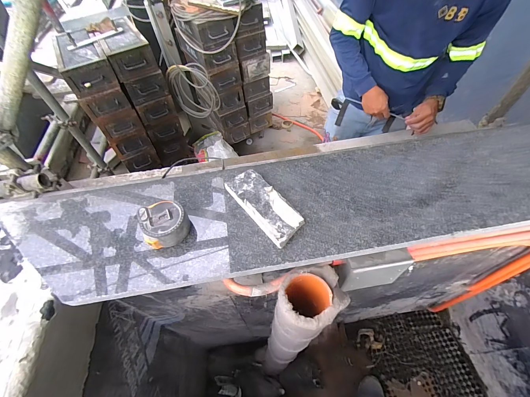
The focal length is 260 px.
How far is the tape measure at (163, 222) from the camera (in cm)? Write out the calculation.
Edge pixels: (141, 231), (188, 216)
Actual span ≈ 7.7 cm
Apparent span = √((188 - 141)² + (231 - 216)²) = 49 px
Depth = focal length · actual span / apparent span = 260 · 7.7 / 49 = 40.9 cm
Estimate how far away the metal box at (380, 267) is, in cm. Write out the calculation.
Edge pixels: (339, 276), (413, 262)
Actual span ≈ 14.6 cm
Apparent span = √((413 - 339)² + (276 - 262)²) = 75 px
Depth = focal length · actual span / apparent span = 260 · 14.6 / 75 = 50.6 cm
